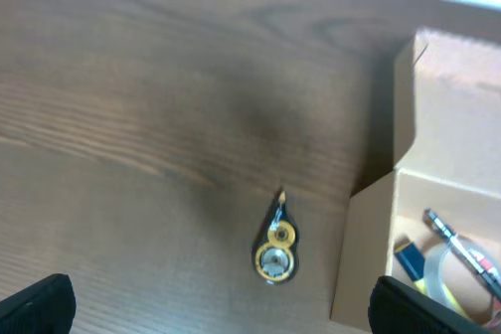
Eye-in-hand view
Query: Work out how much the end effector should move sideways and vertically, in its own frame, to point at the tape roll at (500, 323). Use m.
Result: Move the gripper 0.276 m to the right and 0.193 m down.
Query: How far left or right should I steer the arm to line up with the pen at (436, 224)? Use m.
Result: Should be 0.224 m to the right.
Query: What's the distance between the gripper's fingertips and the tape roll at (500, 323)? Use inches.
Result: That's about 14.5 in.
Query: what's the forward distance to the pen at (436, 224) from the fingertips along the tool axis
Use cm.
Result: Roughly 20.5 cm.
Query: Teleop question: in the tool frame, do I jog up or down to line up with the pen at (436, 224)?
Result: In the end effector's frame, pointing straight at the pen at (436, 224) requires the gripper to move down.
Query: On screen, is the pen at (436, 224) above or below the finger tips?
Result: In the 2D image, the pen at (436, 224) is above the finger tips.
